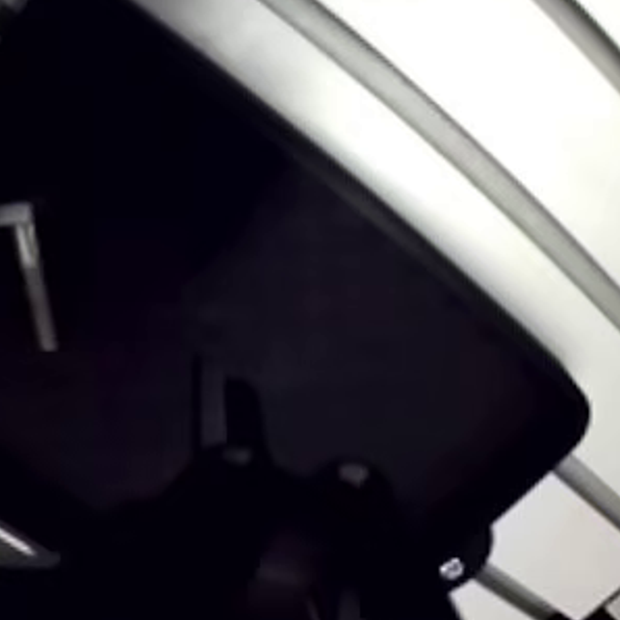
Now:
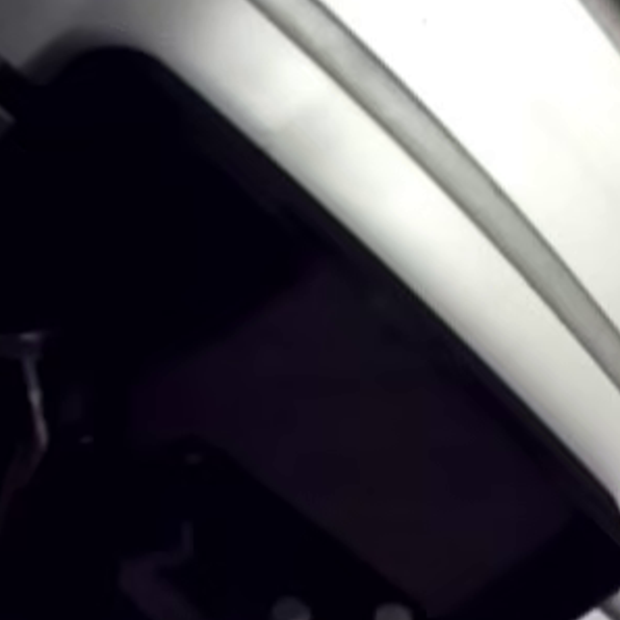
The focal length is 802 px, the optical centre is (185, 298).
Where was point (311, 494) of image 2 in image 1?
[274, 359]
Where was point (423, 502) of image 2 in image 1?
[376, 365]
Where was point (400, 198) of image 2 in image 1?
[317, 86]
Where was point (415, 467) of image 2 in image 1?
[363, 328]
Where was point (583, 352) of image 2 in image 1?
[502, 217]
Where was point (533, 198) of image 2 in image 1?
[431, 79]
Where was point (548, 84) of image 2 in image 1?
out of view
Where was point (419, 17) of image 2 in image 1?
out of view
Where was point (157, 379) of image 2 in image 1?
[131, 250]
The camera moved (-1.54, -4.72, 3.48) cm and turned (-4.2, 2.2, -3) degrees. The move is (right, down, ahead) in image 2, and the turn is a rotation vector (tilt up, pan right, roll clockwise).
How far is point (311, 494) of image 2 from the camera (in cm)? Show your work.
Same point in image 1: (274, 359)
Lens distortion: small
With the camera's turn undone = (274, 359) rotated by (4.2, -2.2, 3) degrees = (241, 304)
Disparity in y = 304 - 494 = -190 px
Pixels from centre = 304 - 298 = 6 px
Depth = (focal length × move down - pixels from centre × move ahead) / disparity = (802 × (-4.72) - 6 × 3.48) / (-190) = (-3785.44 - 20.88) / (-190) = -3806.32 / (-190) = 20.0 cm
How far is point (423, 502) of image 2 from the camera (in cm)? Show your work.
Same point in image 1: (376, 365)
Lens distortion: too large to triangulate
Depth ≈ 19.5 cm
